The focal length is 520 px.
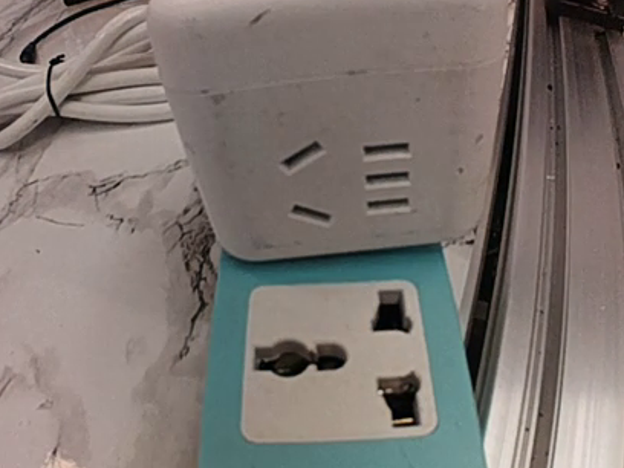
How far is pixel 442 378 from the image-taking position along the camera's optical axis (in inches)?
3.37

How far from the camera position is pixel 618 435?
106 mm

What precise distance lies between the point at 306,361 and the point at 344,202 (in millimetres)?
30

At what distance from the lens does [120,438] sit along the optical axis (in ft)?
0.38

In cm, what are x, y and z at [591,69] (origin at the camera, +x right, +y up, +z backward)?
(13.8, 8.4, -22.5)

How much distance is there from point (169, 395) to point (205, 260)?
4.4cm

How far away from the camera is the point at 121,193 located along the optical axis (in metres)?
0.17

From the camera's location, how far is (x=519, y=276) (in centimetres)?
14.2

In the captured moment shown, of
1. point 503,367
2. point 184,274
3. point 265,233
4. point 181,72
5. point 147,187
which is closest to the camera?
point 181,72

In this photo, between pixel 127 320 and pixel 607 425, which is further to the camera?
pixel 127 320

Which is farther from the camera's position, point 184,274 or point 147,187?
point 147,187

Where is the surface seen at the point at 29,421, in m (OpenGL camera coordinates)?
(-0.076, -0.048, -0.117)

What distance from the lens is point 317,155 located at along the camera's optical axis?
0.281 ft

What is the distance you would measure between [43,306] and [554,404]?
0.15m

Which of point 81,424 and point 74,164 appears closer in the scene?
point 81,424

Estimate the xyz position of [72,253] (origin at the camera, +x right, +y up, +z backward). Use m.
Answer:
(-0.078, -0.006, -0.157)

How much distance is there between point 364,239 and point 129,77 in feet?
0.51

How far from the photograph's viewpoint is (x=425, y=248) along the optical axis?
106 millimetres

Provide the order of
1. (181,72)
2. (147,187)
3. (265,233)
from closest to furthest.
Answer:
(181,72) → (265,233) → (147,187)

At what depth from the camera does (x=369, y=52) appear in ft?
0.24

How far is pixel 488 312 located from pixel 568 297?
25mm

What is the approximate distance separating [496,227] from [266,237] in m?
0.09

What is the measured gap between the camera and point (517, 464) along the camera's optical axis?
10.6cm
